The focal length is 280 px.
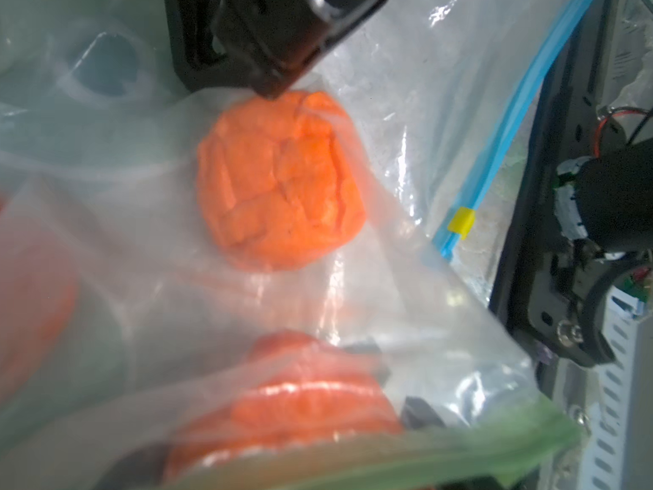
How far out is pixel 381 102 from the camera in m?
0.17

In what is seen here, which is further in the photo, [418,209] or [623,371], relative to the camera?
[623,371]

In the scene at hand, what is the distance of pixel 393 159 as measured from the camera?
172 millimetres

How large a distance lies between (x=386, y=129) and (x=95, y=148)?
0.15 metres

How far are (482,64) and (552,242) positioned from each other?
0.12 metres

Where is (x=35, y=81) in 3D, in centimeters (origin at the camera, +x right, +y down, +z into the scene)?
(-12.2, -6.5, 10.5)

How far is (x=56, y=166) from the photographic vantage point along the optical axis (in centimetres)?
10.5

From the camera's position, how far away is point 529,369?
7.42 inches

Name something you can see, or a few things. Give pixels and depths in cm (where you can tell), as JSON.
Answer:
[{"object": "green zip", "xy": [419, 461]}, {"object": "yellow slider", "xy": [462, 220], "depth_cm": 15.9}]

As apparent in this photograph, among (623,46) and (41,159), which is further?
(623,46)

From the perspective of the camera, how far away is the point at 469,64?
0.21m

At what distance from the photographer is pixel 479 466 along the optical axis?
0.467 ft

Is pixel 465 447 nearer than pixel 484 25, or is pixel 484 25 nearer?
pixel 465 447

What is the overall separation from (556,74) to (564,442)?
0.25 m

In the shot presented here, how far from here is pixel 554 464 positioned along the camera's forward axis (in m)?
0.18

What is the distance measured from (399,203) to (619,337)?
0.19m

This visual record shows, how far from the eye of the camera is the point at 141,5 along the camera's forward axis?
0.418 ft

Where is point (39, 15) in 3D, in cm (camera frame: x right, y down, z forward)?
(-12.5, -9.3, 10.9)
